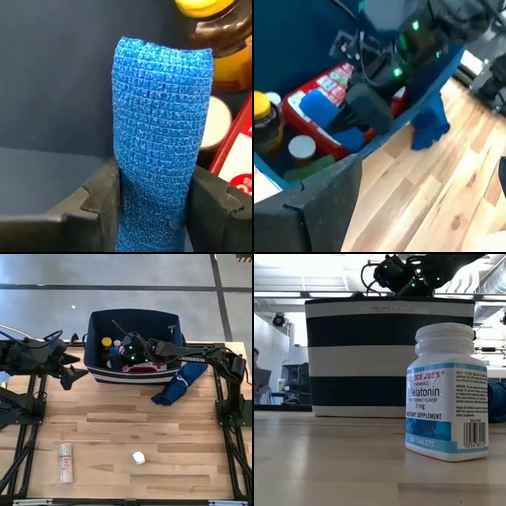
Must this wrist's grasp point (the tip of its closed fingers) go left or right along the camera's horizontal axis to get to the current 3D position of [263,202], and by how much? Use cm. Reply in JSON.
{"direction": "left", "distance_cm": 5.9}

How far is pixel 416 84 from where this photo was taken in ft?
1.74

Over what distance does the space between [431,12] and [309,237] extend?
26.1 centimetres

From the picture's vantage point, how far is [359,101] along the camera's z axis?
0.26 m

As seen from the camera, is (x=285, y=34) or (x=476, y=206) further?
(x=476, y=206)

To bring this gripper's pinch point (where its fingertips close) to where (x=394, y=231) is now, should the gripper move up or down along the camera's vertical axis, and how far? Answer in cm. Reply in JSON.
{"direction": "down", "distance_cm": 19.3}

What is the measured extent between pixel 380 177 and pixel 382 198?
1.83 inches

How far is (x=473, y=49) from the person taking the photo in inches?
81.98

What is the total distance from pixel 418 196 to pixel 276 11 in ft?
1.46

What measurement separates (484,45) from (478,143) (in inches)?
76.49

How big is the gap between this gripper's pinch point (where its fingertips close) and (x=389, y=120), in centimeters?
16.5

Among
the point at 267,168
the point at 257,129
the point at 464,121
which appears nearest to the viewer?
the point at 267,168

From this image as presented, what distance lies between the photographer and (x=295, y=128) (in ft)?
1.53

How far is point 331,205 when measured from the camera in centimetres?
8.2

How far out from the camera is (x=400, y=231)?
455 mm

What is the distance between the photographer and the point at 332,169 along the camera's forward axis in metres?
0.09

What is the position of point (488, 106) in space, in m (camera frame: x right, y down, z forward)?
(0.364, -0.065, 0.714)

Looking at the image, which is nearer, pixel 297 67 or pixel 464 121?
pixel 297 67

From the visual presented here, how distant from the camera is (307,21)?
0.46 m

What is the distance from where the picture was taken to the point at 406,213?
0.48 meters

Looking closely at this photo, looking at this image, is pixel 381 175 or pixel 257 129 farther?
pixel 381 175

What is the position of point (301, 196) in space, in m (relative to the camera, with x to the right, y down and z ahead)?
(-0.023, 0.021, 0.070)

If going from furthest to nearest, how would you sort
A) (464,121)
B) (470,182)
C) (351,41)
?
(464,121), (470,182), (351,41)

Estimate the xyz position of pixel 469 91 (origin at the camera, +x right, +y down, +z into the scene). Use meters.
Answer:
(0.303, -0.118, 0.735)

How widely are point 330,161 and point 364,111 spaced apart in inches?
8.10

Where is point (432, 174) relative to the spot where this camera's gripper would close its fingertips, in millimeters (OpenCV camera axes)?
(103, 97, 433)

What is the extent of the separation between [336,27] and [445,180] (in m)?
0.43
